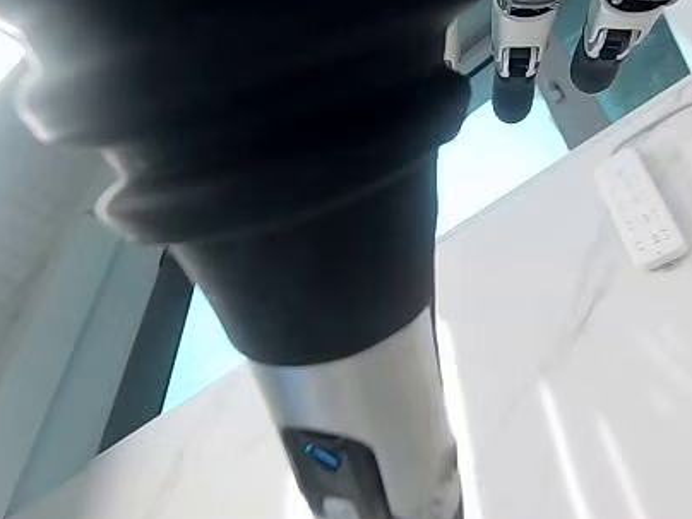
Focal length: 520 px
Question: Is point (619, 281) or is point (533, 264) the farther one from the camera?
1: point (533, 264)
2: point (619, 281)
Answer: 1

Question: Find the depth of point (627, 394).
1: 100.7 centimeters
2: 60.5 centimeters
3: 21.8 centimeters
4: 36.3 centimeters
Answer: 2

Question: Tell me the distance from the viewpoint to point (346, 370).
1: 13.0 centimeters
2: 6.3 centimeters
Answer: 2

Question: how much behind point (351, 461) is point (507, 60)
1: 9.8 centimeters
2: 5.9 centimeters
Answer: 1

Question: Point (225, 403) is how far from the camera?
1: 287.9 centimeters
2: 79.0 centimeters
3: 121.6 centimeters
4: 187.1 centimeters
Answer: 3

